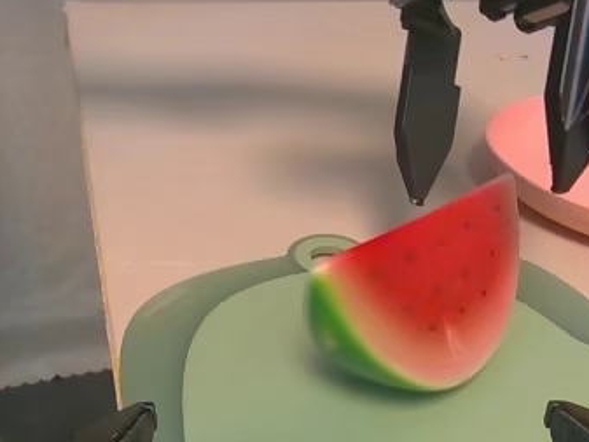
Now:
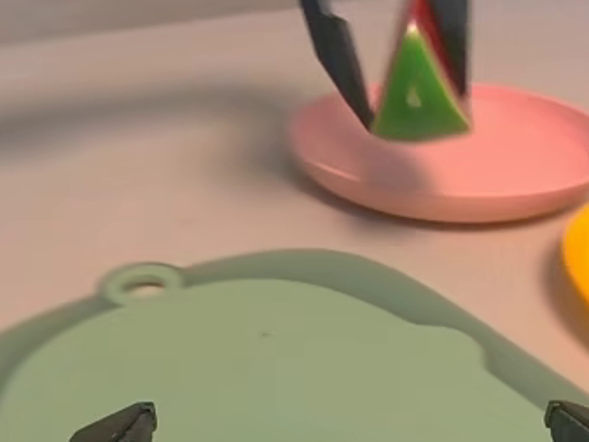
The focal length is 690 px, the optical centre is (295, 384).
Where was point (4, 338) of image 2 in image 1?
[202, 280]
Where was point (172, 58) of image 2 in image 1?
[378, 38]
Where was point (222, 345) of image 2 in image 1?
hidden
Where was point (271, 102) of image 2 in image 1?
[469, 97]
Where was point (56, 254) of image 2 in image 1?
[253, 212]
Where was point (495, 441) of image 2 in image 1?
out of view
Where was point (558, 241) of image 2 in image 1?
out of view
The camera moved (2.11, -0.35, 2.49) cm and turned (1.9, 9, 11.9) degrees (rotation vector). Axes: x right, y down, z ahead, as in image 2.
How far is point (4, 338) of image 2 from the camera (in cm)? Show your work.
Match in image 1: (202, 280)
Lens distortion: small
With the camera's turn undone = (202, 280) rotated by (-1.9, -9, -11.9) degrees = (72, 333)
Disparity in x = 72 − 4 = 68 px
Pixels from centre = 72 − 295 = -223 px
Depth = (focal length × move right − pixels from centre × move ahead) ÷ disparity = (690 × 2.11 − (-223) × 2.49) ÷ 68 = (1455.9 − (-555.27)) ÷ 68 = 2011.17 ÷ 68 = 29.6 cm
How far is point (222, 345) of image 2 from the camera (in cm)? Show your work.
Match in image 1: hidden, so can't triangulate
Depth by eye ≈ 28.2 cm
